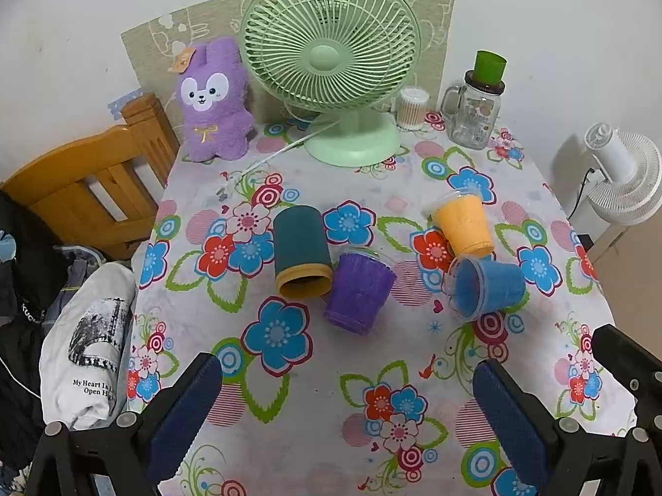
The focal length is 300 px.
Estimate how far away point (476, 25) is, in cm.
40.5
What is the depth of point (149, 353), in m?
0.33
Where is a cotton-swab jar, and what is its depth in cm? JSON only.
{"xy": [411, 108], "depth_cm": 50.1}
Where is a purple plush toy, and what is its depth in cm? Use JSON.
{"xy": [211, 101], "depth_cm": 41.4}
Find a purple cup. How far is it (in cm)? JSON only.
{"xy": [360, 293], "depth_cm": 31.7}
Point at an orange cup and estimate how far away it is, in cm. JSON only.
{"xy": [463, 226], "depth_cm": 35.9}
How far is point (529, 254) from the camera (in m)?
0.40
